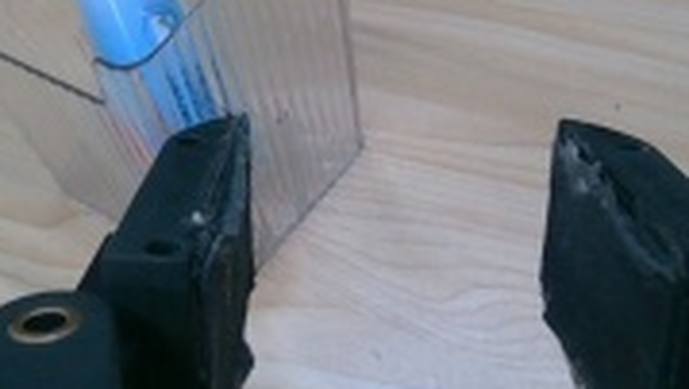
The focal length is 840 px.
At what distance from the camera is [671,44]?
0.328 metres

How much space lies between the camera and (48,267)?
30.7 cm

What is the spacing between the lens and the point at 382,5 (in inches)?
14.70

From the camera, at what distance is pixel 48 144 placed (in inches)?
11.48

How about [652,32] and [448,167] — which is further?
[652,32]

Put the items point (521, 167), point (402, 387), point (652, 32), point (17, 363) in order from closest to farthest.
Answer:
point (17, 363), point (402, 387), point (521, 167), point (652, 32)

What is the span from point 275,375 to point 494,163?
4.30 inches

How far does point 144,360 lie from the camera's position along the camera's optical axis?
0.076 metres

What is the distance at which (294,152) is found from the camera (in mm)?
277

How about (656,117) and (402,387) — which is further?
(656,117)

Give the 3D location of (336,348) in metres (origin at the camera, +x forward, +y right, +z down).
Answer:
(0.266, -0.002, 0.048)

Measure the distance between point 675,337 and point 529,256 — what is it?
20.4 centimetres

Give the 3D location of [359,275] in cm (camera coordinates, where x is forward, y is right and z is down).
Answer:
(28.2, 0.5, 2.7)

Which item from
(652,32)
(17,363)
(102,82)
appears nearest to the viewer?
(17,363)

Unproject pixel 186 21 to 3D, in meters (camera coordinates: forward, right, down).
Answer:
(0.208, -0.040, -0.044)

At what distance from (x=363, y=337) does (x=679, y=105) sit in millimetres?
146

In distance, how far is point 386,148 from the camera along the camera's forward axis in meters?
0.317

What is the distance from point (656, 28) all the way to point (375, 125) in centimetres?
12.0

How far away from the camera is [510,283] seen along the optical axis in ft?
0.890

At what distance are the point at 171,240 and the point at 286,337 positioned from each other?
19.8cm

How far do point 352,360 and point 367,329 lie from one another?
0.039ft

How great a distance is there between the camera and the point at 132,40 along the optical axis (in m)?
0.253

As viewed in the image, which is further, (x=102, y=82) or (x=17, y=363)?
(x=102, y=82)
